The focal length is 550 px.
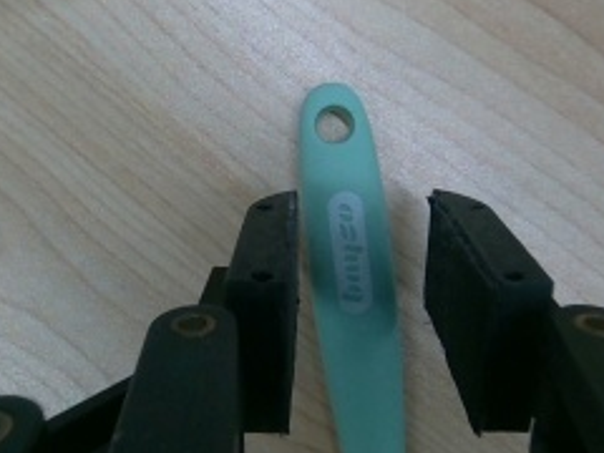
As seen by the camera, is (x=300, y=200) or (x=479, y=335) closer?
(x=479, y=335)

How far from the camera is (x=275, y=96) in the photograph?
0.378 feet

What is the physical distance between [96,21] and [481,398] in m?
0.102

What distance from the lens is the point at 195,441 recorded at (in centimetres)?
5.2

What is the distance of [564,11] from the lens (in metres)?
0.114

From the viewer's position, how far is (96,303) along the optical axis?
0.118 meters

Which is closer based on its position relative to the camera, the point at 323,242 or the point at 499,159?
the point at 323,242

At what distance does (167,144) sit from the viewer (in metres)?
0.116

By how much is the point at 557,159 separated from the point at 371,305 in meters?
0.057

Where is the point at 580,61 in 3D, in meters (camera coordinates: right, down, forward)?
(0.061, -0.036, 0.115)

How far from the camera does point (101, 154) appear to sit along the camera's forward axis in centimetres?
11.6

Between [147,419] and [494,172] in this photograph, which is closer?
[147,419]

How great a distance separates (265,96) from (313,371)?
2.28 inches

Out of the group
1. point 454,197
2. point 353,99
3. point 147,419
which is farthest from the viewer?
point 353,99

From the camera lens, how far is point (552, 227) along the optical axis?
0.118 m

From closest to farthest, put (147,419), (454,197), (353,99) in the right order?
(147,419), (454,197), (353,99)

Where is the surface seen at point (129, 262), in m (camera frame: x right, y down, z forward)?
(-0.036, 0.008, 0.117)

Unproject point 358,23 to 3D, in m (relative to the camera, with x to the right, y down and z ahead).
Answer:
(0.012, -0.043, 0.114)

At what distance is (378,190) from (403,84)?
25 millimetres

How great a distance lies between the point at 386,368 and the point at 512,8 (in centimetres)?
8.0

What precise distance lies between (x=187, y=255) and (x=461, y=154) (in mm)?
63

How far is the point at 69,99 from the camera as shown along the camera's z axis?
114mm

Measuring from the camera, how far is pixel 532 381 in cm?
7.4
